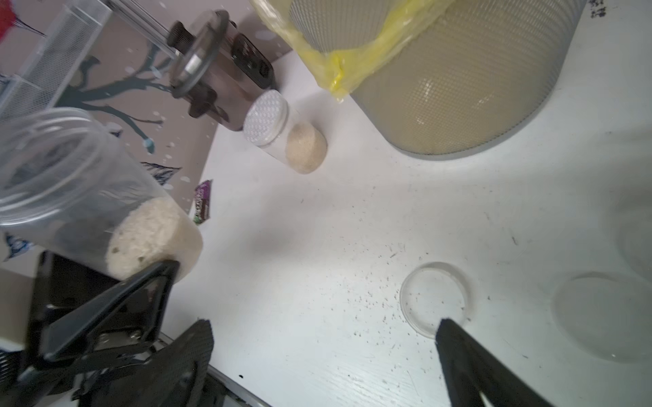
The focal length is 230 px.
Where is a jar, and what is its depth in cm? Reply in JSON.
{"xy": [277, 129], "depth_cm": 33.2}
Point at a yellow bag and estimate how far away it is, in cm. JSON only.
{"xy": [340, 68], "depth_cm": 18.1}
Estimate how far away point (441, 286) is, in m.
0.25
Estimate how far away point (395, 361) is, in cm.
25.2
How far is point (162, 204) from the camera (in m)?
0.18
